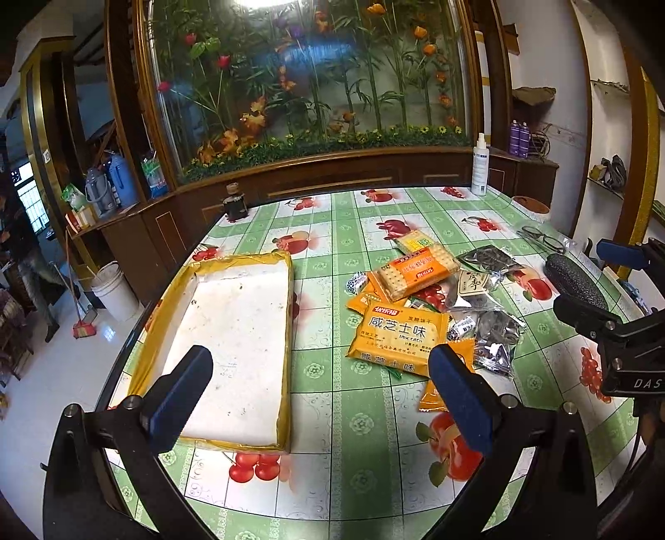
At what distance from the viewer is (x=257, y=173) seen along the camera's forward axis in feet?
4.08

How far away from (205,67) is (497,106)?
66.78 inches

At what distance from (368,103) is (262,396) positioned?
138.3 cm

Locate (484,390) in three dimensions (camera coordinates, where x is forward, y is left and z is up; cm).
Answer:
(6.7, -5.6, -4.0)

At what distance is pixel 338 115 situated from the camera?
1.16 metres

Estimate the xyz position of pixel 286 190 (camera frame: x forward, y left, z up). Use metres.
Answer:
(1.308, 0.178, 0.435)

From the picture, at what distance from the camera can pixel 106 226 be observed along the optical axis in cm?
118.3

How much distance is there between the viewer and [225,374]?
27.2cm

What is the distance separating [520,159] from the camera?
1.01m

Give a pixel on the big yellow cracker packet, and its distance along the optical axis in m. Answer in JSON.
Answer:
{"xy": [395, 337], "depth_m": 0.242}

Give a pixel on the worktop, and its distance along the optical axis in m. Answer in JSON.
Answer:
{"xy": [341, 416], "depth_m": 0.219}

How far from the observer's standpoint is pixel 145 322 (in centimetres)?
34.3

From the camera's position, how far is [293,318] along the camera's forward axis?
1.101ft

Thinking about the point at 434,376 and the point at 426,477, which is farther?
the point at 426,477

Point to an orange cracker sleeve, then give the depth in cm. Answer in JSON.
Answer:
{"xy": [420, 272], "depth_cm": 31.4}

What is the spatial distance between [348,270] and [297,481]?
0.30 meters

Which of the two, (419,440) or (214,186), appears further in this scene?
(214,186)

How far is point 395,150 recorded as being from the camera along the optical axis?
1.18 metres

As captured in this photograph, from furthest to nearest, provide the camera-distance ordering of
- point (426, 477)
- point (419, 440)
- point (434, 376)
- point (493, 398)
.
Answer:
point (419, 440) > point (426, 477) > point (434, 376) > point (493, 398)

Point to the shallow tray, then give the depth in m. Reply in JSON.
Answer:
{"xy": [233, 349], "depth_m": 0.302}

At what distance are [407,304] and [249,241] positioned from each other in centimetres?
35.8
